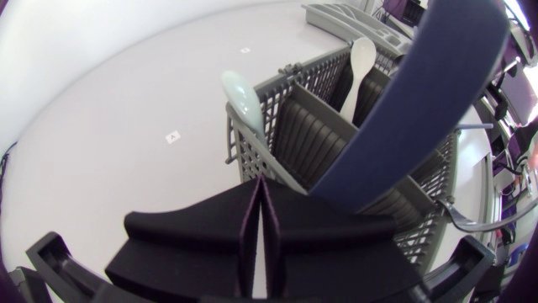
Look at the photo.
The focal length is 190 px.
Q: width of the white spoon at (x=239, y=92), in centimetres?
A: about 1.3 centimetres
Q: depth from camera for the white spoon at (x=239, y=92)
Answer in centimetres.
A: about 9.2 centimetres
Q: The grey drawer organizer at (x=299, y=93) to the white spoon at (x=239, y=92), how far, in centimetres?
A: about 5.9 centimetres
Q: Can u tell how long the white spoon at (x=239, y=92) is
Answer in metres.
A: about 0.039 metres
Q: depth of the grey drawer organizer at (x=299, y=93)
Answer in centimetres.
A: about 13.5 centimetres
